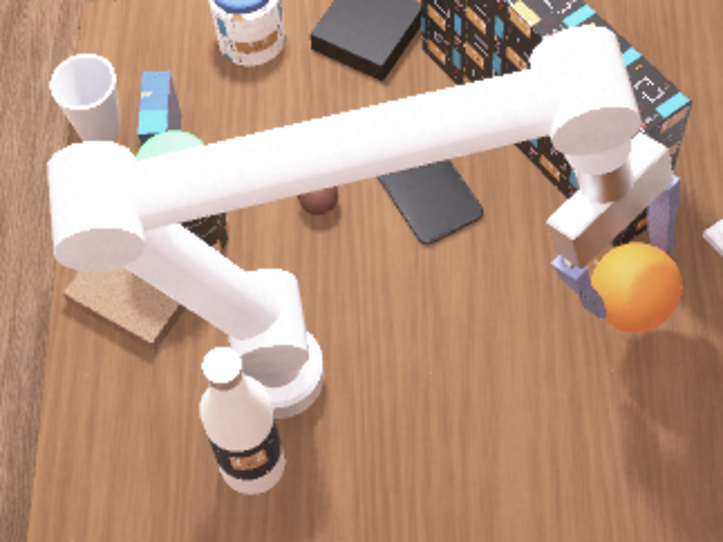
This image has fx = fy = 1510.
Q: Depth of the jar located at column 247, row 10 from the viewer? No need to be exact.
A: 1.5 m
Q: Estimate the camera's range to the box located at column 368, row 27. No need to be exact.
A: 1.6 m
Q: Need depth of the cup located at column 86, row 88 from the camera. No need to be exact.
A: 1.5 m
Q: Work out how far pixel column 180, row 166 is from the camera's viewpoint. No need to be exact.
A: 1.1 m
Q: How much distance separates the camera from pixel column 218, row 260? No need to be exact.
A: 1.2 m
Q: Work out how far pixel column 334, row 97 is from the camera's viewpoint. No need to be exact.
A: 1.6 m
